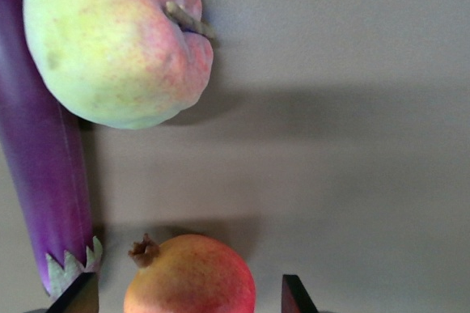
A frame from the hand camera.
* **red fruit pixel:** (190, 304)
